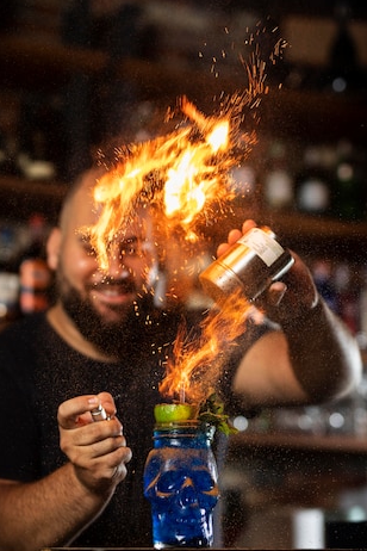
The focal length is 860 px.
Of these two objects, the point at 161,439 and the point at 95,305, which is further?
the point at 95,305

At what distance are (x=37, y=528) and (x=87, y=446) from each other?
0.19m

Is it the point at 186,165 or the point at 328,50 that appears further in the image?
the point at 328,50

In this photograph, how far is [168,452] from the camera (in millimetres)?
1146

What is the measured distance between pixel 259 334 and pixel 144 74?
64 centimetres

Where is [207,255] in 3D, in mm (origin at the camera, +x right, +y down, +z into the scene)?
(41, -33, 1441)

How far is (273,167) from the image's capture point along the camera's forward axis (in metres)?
1.63

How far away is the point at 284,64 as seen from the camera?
1.65 metres

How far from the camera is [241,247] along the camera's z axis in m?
1.25

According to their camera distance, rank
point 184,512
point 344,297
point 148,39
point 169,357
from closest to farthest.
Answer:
point 184,512 < point 169,357 < point 344,297 < point 148,39

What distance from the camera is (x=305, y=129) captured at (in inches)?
67.5

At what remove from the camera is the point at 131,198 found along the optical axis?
1.44 meters

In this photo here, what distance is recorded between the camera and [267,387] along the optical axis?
1.44 m

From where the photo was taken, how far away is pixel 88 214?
4.80 feet

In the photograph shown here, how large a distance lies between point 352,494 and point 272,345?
1300 mm

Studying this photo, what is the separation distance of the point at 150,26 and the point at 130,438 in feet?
4.65

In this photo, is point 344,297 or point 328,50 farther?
point 328,50

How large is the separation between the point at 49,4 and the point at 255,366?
4.69 ft

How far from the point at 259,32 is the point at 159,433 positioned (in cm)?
81

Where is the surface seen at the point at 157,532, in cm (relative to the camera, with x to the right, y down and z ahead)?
(-4, 35, 117)

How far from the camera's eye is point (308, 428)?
7.30ft

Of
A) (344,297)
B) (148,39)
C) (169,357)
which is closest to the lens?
(169,357)

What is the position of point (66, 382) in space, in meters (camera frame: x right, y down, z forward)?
(-0.19, 0.17, 1.36)
